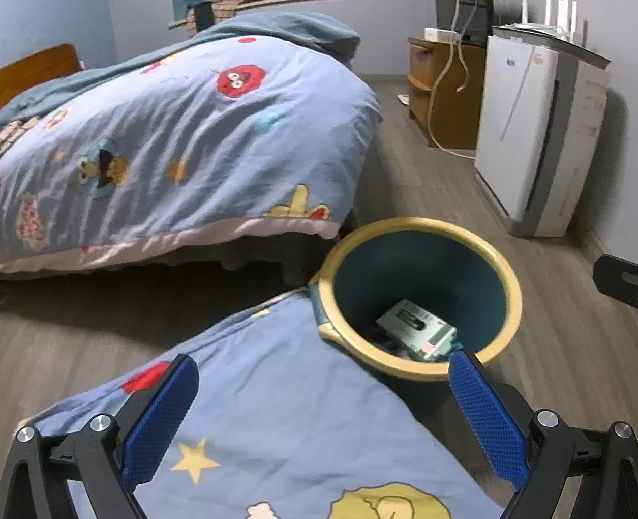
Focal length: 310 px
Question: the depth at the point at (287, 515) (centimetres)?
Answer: 21.4 cm

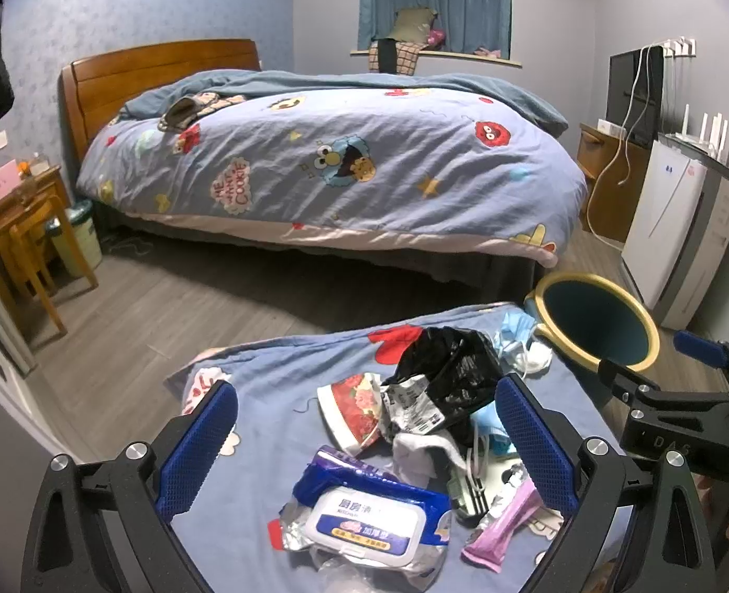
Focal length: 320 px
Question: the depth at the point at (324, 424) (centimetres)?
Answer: 35.3 cm

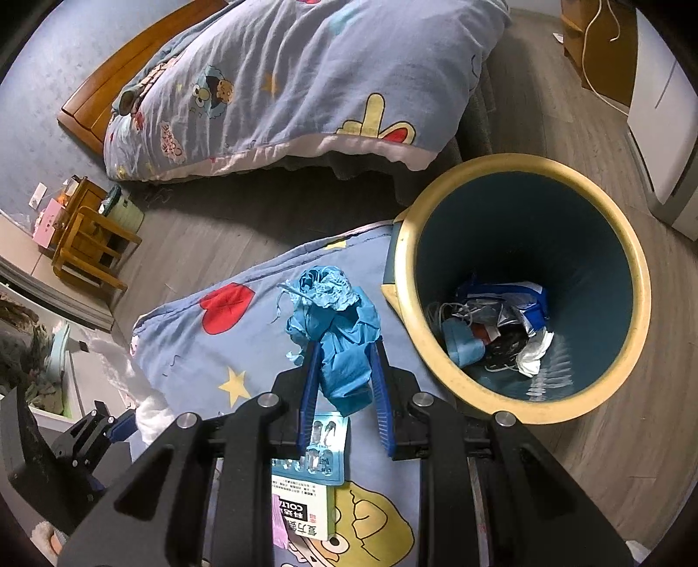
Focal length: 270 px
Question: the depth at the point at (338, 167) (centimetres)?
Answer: 42.4 cm

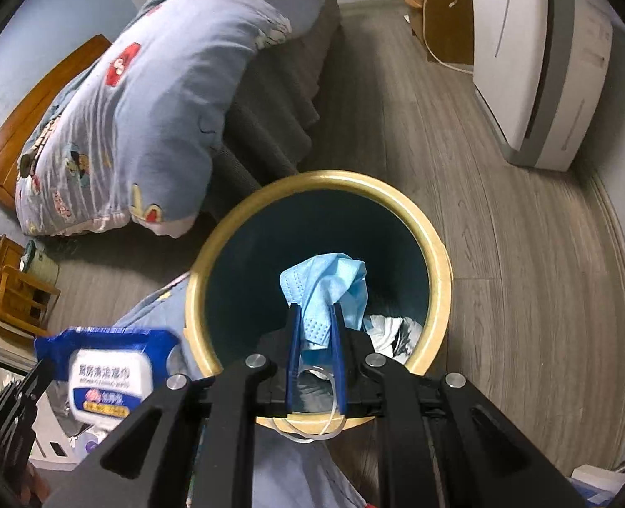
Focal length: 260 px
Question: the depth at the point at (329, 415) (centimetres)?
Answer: 17.2 cm

